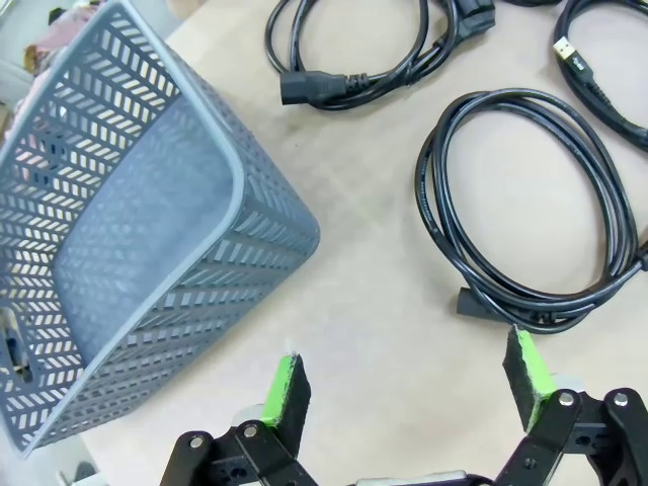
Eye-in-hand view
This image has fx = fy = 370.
pixel (575, 363) camera range - 191 millimeters
camera-to-pixel (399, 391) distance - 225 millimeters
3D distance between pixel (211, 223) and pixel (219, 158) - 53 millimeters
d(pixel (399, 391), pixel (383, 260)) - 87 millimeters
